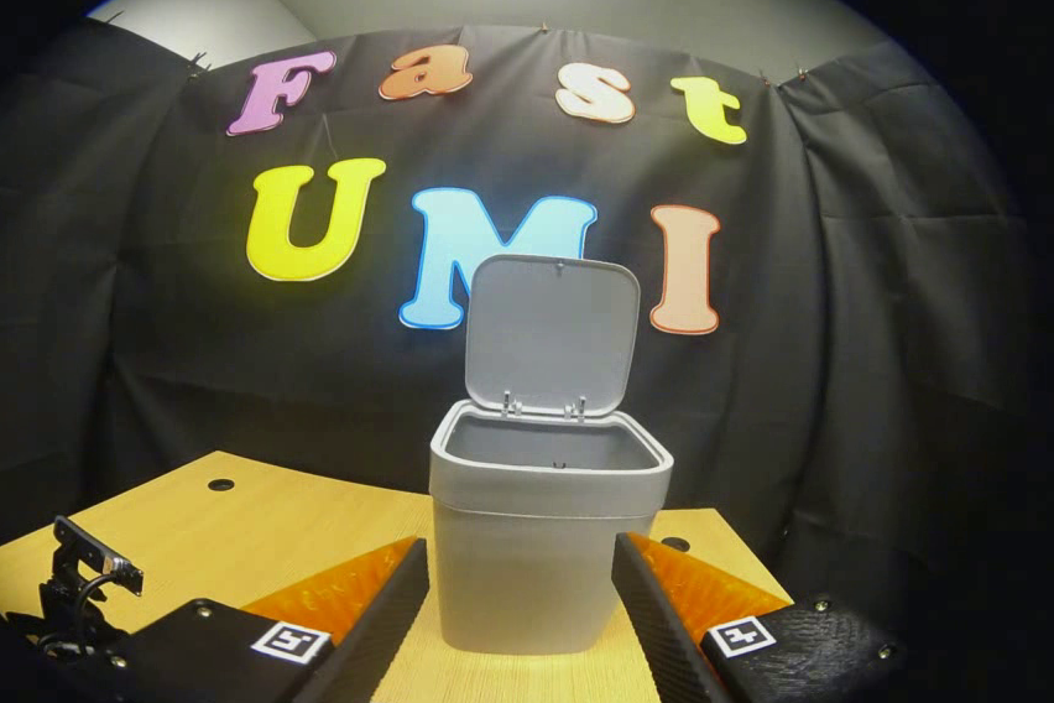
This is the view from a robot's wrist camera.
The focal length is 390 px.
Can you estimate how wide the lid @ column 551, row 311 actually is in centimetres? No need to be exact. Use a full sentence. The true width of the lid @ column 551, row 311 is 19 cm.
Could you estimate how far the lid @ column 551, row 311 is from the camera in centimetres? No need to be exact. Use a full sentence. Measured from the camera, the lid @ column 551, row 311 is 43 cm away.
